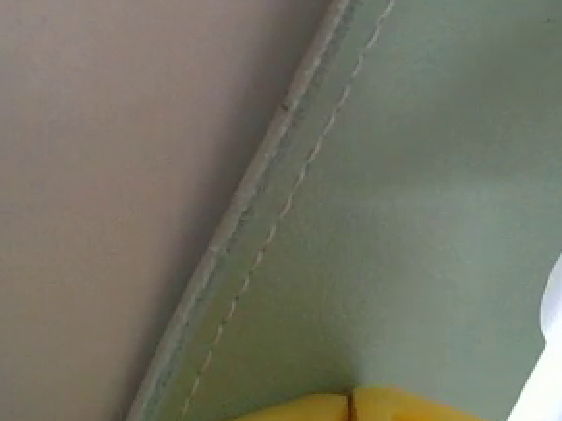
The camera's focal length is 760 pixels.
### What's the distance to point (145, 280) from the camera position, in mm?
Depth: 74 millimeters.

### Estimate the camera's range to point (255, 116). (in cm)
Around 7 centimeters.

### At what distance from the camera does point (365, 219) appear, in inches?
Somewhere near 3 inches.

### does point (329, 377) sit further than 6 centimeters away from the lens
yes

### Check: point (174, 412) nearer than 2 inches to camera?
no

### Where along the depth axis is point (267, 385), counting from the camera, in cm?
It's roughly 8 centimeters from the lens.

